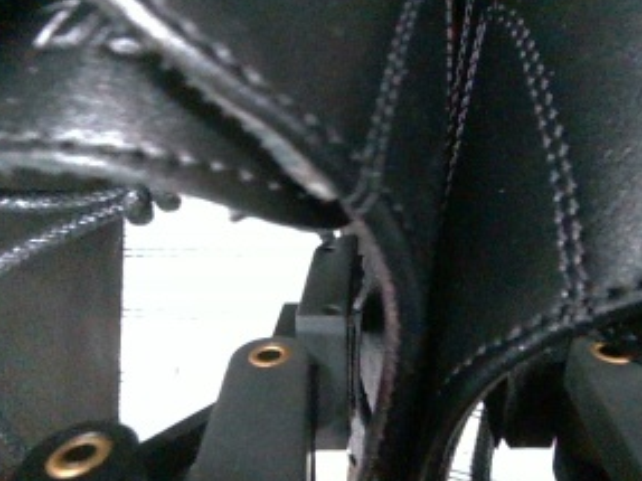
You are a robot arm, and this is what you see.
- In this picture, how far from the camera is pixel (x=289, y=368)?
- It's 2.7 inches away.
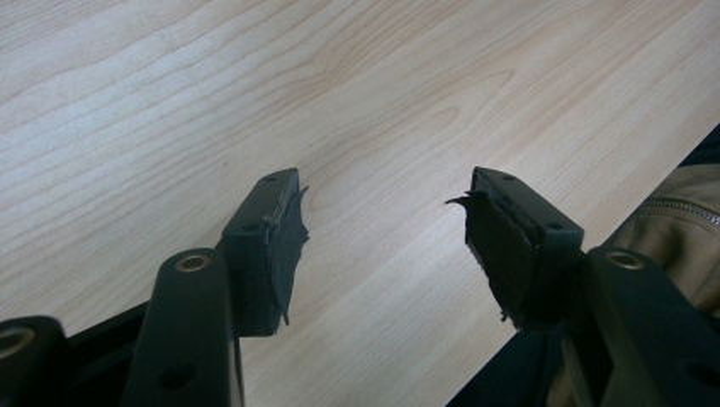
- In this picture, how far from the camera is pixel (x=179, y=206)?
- It's 6.8 inches away.
